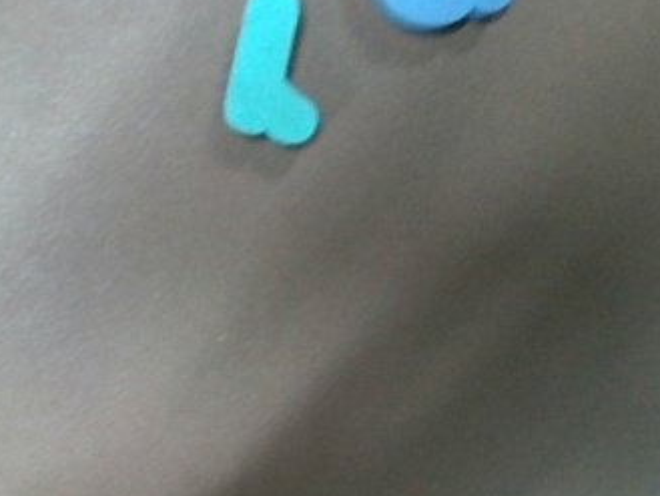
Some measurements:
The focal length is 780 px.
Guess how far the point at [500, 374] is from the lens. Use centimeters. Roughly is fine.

It's roughly 15cm from the lens.

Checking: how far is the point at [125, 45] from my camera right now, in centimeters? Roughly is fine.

Maybe 14cm.

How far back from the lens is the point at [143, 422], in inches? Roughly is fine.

6in or so.

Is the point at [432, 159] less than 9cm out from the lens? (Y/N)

N

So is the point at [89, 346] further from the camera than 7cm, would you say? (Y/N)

Y

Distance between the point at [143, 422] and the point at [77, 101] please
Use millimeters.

They're about 62mm apart.

